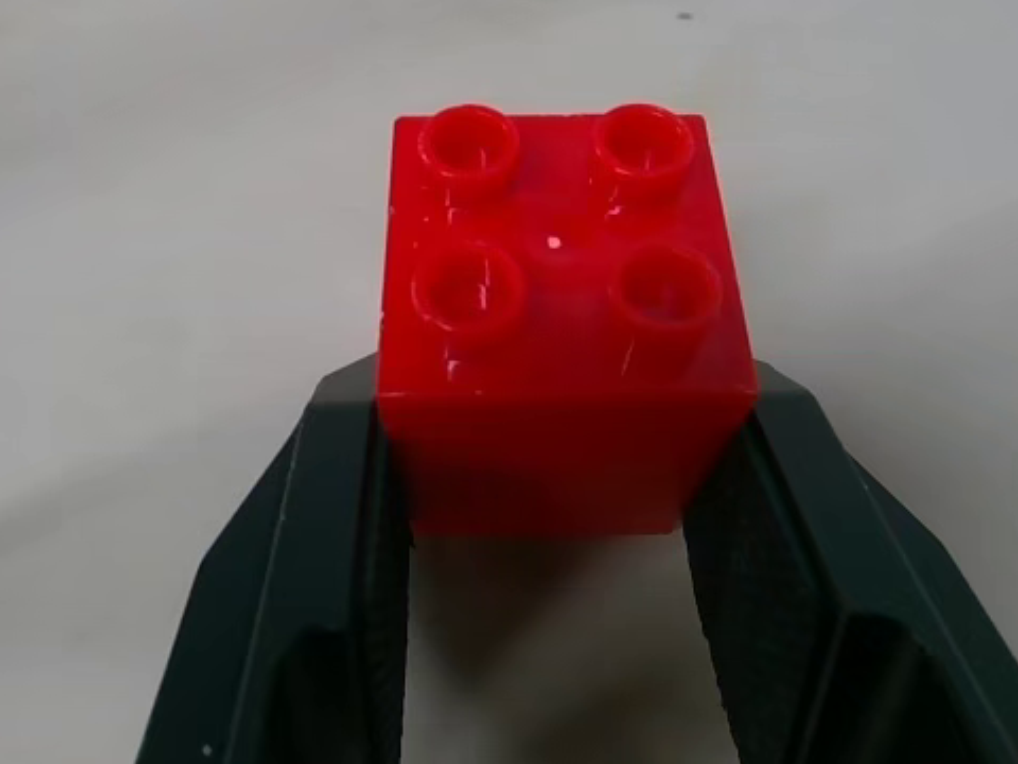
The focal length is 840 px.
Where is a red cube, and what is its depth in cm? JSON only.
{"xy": [569, 376], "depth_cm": 7.0}
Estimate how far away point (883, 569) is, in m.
0.061
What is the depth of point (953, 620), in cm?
6.0
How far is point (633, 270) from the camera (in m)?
0.072
